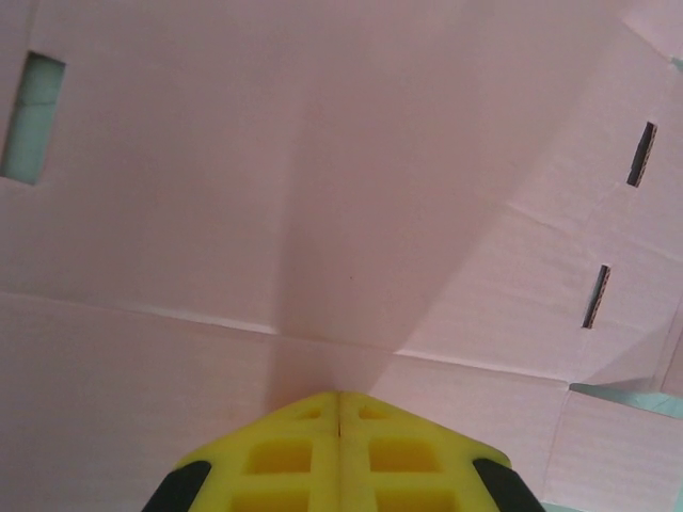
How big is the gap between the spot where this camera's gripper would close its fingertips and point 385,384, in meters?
0.014

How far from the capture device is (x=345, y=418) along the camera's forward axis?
0.076m

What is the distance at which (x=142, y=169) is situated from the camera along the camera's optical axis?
7.2cm

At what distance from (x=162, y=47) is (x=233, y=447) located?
7.0cm

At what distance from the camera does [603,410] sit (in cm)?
13.7

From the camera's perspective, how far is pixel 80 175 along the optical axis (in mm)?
69

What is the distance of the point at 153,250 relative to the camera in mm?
75

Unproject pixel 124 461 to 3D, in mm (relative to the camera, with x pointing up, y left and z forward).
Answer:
(-38, 40, 78)

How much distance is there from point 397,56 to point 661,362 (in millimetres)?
140

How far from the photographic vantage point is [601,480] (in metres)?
0.142

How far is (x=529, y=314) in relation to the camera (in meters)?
0.117

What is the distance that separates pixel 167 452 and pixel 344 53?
0.285ft

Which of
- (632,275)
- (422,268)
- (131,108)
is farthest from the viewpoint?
(632,275)

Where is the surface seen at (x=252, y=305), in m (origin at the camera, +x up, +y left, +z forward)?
(-0.010, 0.016, 0.083)

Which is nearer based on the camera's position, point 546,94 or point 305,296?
point 305,296

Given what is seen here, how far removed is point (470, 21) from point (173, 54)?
6.7 centimetres

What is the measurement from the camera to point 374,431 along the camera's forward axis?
71 mm

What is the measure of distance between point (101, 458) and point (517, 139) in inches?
4.60

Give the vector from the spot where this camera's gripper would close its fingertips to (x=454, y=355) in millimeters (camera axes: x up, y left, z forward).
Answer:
(10, -30, 14)

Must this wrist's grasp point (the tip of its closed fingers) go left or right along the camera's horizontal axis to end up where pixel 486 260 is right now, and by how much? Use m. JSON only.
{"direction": "right", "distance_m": 0.038}

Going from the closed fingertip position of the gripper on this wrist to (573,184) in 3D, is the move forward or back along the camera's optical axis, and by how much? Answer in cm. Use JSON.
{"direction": "forward", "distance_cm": 2.5}

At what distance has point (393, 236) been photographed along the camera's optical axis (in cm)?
9.5

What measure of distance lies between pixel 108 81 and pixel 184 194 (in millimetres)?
22

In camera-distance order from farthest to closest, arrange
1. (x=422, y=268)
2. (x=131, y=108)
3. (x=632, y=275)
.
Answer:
1. (x=632, y=275)
2. (x=422, y=268)
3. (x=131, y=108)

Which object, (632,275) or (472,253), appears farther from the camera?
(632,275)

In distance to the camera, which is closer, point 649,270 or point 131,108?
point 131,108

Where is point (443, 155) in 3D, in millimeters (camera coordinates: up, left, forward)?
(24, -25, 98)
